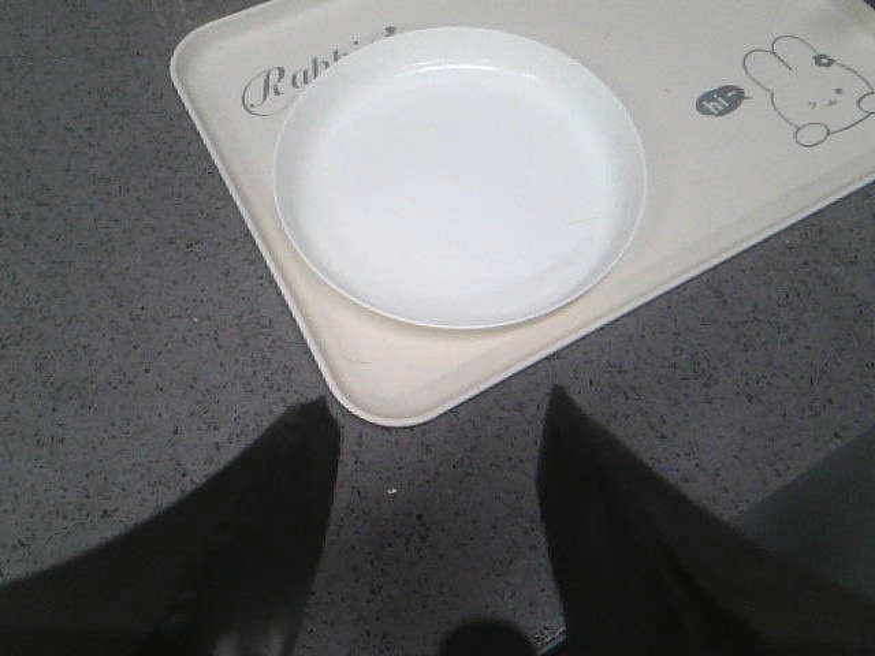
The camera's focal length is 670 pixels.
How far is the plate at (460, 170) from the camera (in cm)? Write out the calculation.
Real size ≈ 18.4 cm
Edges: (274, 178), (645, 178)
Size in the image = 645 - 274 = 371 px
Depth = focal length * real size / size in the image = 670 * 18.4 / 371 = 33.2 cm
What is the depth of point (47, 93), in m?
0.381
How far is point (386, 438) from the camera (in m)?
0.291
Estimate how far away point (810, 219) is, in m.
0.344
